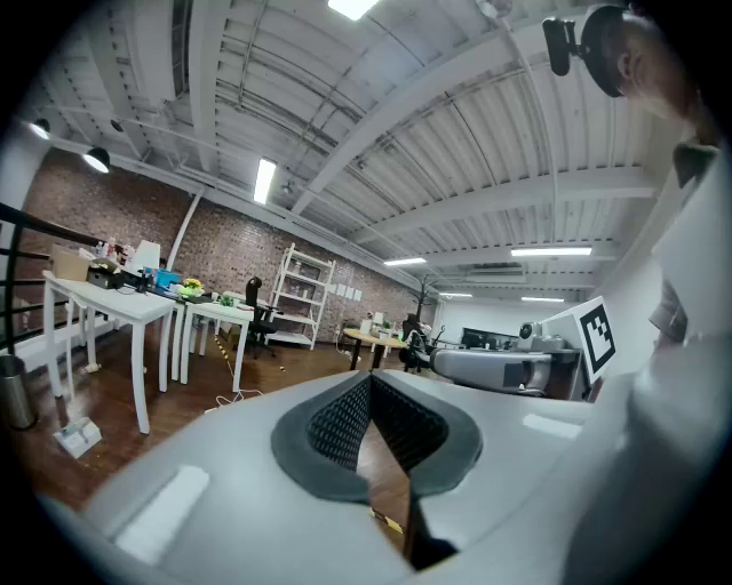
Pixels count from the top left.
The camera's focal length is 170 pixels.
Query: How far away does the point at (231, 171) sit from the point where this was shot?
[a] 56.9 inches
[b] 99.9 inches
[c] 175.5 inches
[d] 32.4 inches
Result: [b]
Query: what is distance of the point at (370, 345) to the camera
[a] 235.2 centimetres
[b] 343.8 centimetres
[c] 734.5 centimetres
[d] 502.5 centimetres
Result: [d]
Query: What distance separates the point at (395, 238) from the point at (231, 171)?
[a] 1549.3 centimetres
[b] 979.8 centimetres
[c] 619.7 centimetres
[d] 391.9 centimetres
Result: [d]
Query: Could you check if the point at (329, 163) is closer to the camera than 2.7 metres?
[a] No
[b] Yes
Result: [b]
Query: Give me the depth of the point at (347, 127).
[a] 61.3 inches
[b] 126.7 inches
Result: [a]
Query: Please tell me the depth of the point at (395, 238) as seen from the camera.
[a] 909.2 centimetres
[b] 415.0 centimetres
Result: [b]
